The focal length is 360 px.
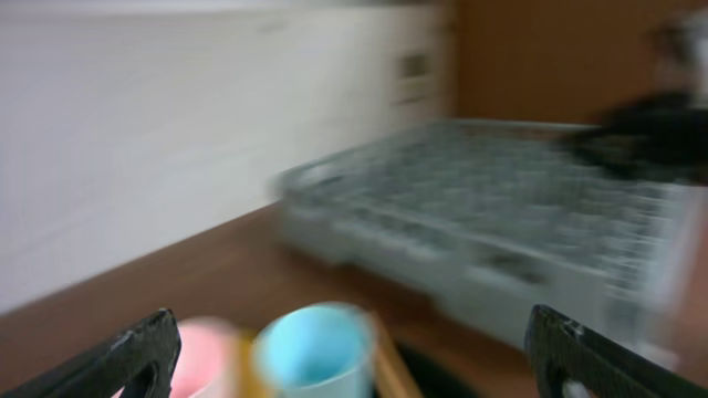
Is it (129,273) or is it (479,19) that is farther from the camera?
(479,19)

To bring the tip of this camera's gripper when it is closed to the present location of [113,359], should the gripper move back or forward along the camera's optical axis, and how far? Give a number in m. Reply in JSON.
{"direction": "back", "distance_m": 0.025}

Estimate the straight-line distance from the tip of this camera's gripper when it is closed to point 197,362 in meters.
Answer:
0.189

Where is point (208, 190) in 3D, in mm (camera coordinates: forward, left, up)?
(631, 258, 17)

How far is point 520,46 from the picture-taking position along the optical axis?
0.869 m

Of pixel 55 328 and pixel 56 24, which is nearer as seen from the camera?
pixel 55 328

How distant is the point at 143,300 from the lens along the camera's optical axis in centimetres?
44.5

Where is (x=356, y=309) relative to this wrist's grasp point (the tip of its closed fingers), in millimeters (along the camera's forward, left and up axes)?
(305, -3, -87)

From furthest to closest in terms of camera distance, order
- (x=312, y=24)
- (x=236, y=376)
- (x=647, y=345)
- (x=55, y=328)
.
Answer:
(x=312, y=24) > (x=55, y=328) > (x=647, y=345) > (x=236, y=376)

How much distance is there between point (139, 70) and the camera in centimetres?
52.2

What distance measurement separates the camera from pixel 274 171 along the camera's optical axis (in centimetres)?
71.1

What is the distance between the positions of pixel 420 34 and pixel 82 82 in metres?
0.722

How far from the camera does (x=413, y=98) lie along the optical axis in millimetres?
932

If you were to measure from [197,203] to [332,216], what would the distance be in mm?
271

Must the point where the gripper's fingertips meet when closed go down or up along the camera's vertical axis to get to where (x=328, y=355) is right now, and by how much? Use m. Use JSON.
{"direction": "down", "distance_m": 0.078}

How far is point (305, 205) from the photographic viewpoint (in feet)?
1.759

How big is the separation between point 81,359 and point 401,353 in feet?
1.004

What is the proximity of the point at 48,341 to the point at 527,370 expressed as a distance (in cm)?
49.4

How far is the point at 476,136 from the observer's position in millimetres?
834

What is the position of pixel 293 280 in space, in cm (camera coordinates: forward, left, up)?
(45.9, 7.8, -10.2)

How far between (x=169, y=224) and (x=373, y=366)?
0.488m

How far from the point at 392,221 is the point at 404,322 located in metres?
0.124

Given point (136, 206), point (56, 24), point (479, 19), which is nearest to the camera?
point (56, 24)

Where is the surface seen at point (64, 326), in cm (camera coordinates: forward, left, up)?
(41.1, 33.5, -14.6)

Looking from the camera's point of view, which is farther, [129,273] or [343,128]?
[343,128]

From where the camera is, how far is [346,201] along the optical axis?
0.492m

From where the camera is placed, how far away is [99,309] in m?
0.436
